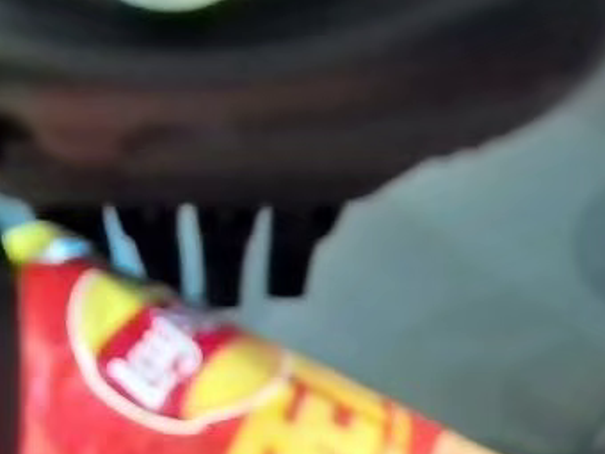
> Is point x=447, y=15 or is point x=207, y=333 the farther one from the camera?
I'd go with point x=207, y=333.
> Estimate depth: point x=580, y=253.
Depth: 11.1 in.
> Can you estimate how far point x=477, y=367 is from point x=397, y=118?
My estimate is 9.5 in.
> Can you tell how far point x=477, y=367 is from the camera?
About 10.8 in from the camera.
